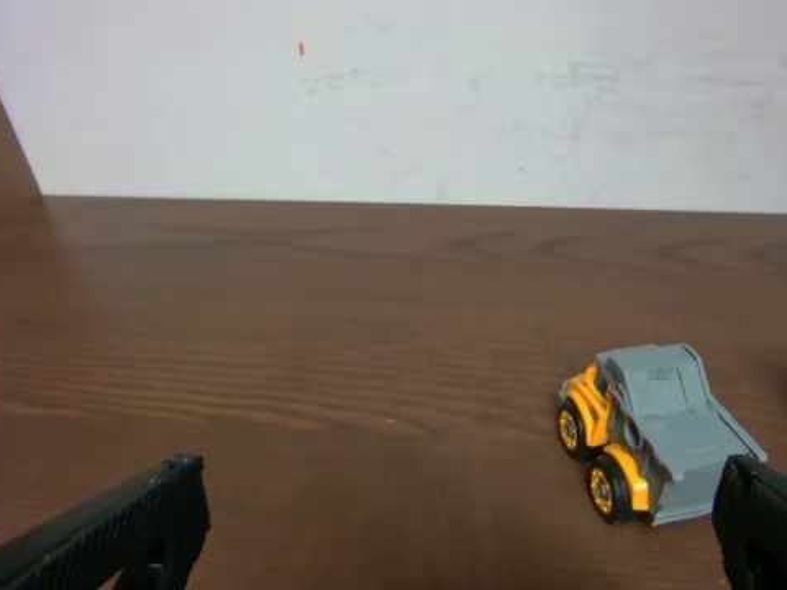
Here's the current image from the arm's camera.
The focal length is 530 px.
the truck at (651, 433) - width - 8 cm
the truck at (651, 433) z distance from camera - 24 cm
